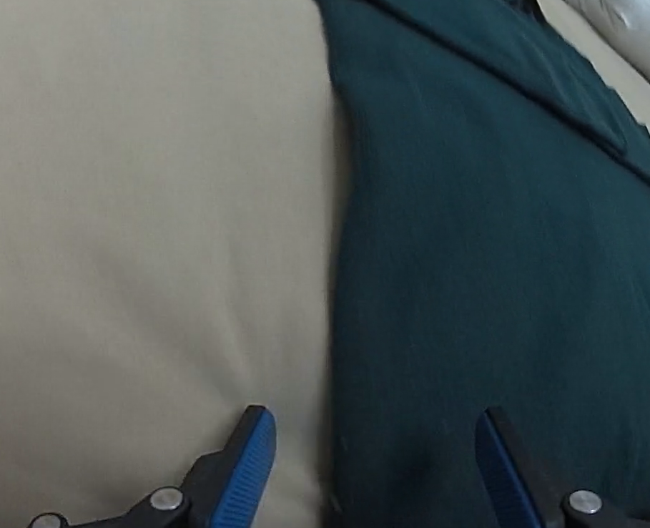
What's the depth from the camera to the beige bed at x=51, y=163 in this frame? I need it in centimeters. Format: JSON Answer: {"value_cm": 11.2}
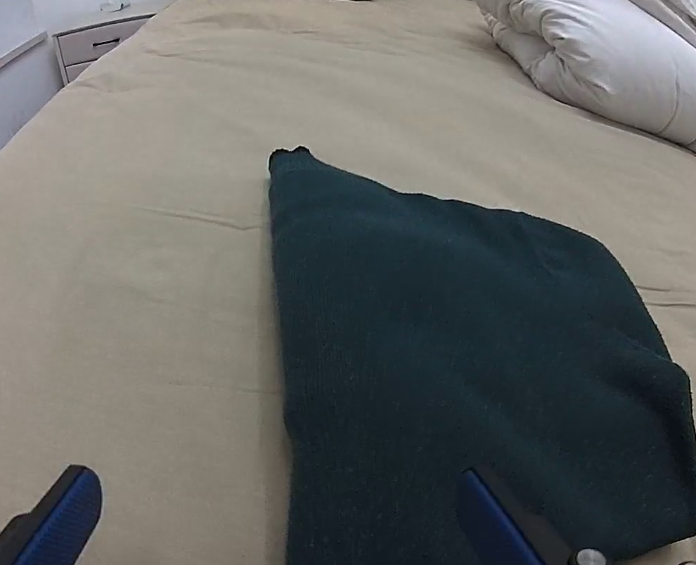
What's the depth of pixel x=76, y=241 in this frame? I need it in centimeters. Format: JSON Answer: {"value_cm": 25.4}
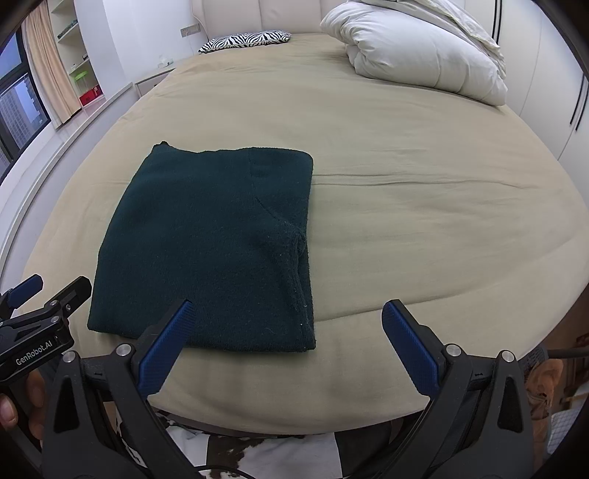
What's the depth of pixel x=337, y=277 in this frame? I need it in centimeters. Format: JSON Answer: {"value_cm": 19.6}
